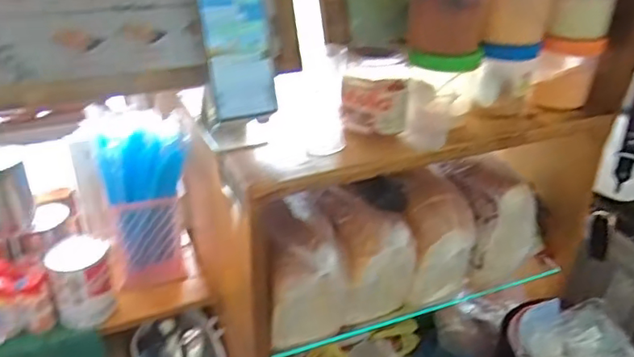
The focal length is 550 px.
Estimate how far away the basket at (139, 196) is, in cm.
80.8
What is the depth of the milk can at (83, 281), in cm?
73.8
